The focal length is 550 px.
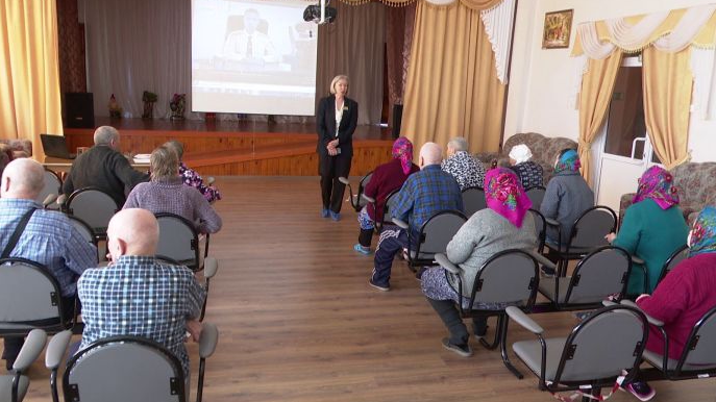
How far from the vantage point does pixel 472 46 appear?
8779mm

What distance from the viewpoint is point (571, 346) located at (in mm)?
2217

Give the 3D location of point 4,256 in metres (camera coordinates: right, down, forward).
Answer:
(-1.62, 0.26, 2.52)

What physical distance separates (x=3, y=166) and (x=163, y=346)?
19.0 feet

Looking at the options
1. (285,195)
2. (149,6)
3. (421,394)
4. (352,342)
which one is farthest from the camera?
(149,6)

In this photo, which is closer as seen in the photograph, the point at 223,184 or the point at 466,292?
the point at 466,292

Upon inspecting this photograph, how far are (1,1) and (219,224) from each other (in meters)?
5.53

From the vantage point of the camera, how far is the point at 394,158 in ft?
15.8

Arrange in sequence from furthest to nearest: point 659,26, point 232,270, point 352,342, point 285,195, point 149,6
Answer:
point 149,6 > point 285,195 > point 659,26 > point 232,270 > point 352,342

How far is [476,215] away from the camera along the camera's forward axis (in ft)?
9.79

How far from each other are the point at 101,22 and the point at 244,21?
12.7ft

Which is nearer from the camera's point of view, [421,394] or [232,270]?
[421,394]

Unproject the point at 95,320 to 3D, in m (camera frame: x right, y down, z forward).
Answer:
(-0.90, 0.41, 1.88)

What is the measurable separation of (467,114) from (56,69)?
608cm

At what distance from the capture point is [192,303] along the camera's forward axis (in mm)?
2023

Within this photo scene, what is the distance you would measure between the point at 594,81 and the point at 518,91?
165 centimetres

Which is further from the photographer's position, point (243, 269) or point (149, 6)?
point (149, 6)

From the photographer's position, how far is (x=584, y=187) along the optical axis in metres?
4.24

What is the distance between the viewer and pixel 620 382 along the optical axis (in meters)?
2.39

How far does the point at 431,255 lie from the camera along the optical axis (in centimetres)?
389

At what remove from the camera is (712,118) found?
5.71 meters

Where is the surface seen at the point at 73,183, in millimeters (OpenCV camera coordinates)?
(-2174, -131, 4206)

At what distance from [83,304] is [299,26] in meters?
7.52
